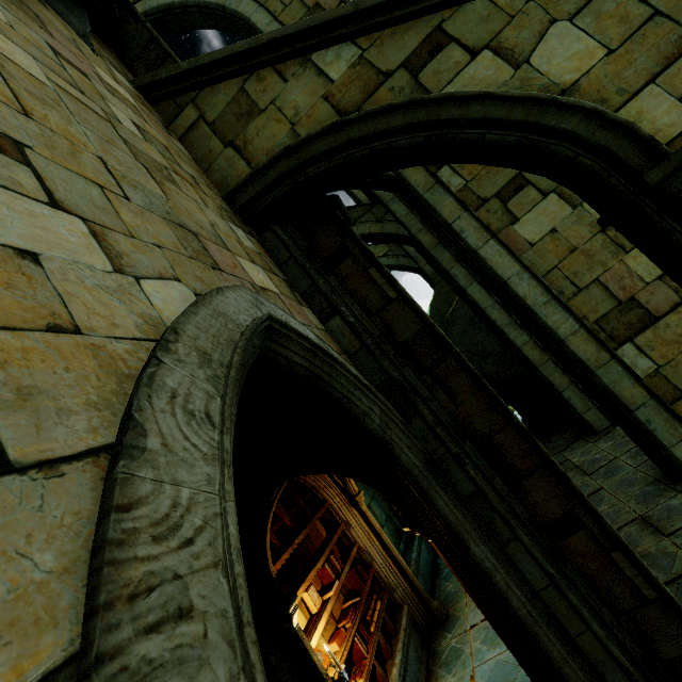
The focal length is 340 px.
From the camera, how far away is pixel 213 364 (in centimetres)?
147

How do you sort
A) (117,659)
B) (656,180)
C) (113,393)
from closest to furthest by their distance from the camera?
(117,659), (113,393), (656,180)

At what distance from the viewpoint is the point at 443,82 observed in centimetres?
387

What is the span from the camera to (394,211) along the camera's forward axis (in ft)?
41.0

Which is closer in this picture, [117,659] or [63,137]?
[117,659]

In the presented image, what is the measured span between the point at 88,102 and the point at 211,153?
2051 millimetres

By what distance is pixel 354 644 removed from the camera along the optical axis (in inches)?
233

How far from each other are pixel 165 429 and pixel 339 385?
2254mm

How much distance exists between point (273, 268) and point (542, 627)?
4597mm

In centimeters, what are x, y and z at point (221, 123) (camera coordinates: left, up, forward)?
(166, 301, 471)

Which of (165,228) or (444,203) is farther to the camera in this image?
(444,203)

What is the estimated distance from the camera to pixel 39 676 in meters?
0.56

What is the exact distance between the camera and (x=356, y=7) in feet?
13.2

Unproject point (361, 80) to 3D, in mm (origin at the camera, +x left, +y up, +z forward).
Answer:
(-253, 3173, 4152)

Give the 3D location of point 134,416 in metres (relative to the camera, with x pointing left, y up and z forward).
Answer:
(0.59, -0.22, 0.98)

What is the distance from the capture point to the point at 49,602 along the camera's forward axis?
24.6 inches

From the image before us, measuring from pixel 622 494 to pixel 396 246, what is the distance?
12.9 meters

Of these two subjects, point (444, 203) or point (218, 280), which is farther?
point (444, 203)

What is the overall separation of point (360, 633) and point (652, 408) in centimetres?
693

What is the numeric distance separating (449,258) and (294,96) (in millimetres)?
8629

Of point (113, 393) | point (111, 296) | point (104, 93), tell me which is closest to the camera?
point (113, 393)

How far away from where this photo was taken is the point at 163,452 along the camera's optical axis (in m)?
0.97

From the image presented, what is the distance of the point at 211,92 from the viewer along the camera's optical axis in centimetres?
479
